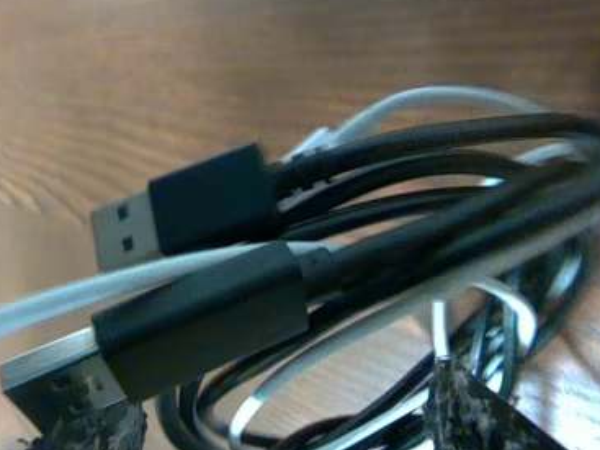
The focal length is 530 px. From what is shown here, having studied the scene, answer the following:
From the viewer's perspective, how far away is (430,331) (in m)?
0.197

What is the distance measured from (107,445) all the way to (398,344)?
5.74 inches

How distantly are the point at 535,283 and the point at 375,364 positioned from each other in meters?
0.072

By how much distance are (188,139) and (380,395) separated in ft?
0.559

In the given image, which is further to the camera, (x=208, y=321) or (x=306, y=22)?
(x=306, y=22)

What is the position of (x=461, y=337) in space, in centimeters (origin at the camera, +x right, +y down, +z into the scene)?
(5.6, 3.9, 18.6)

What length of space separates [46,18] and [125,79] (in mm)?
145

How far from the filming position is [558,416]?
0.169m

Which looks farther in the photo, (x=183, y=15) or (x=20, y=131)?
(x=20, y=131)

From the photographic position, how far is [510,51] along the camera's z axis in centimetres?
18.2

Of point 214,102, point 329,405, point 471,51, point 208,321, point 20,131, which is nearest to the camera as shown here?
point 208,321

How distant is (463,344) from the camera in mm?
184

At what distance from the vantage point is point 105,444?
7.6cm

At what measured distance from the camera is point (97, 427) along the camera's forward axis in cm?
7.6

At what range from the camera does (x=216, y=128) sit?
27.9cm

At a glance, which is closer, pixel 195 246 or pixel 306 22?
pixel 195 246

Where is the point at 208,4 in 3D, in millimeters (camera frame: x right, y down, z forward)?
(-50, -121, 288)

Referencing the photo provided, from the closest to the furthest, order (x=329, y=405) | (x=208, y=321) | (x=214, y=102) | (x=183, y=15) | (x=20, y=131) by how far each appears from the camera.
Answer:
1. (x=208, y=321)
2. (x=329, y=405)
3. (x=214, y=102)
4. (x=183, y=15)
5. (x=20, y=131)

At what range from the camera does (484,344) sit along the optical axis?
176 millimetres

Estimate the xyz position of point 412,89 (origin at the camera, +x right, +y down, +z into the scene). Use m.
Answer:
(0.043, -0.052, 0.205)

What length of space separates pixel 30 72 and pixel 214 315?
44.0cm

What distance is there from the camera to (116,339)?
0.272 ft

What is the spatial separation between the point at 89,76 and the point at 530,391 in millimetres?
340
